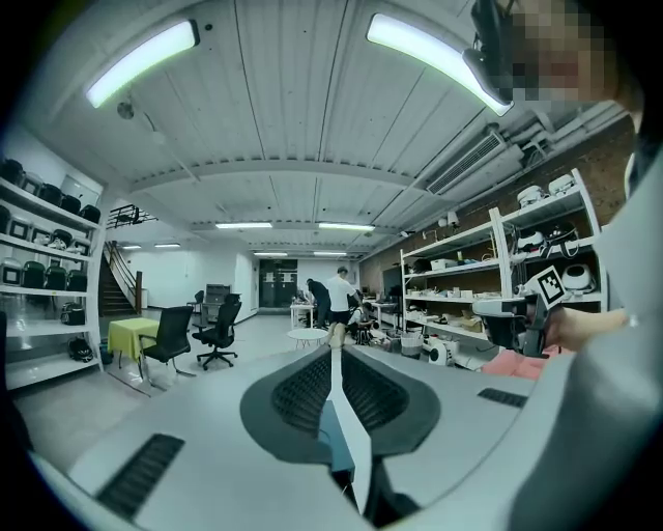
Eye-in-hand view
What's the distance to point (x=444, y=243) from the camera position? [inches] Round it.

It's 83 in away.

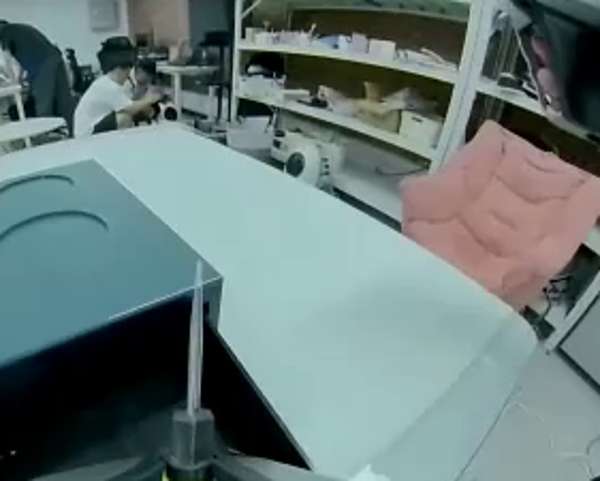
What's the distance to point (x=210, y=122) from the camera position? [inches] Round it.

It's 121 in away.

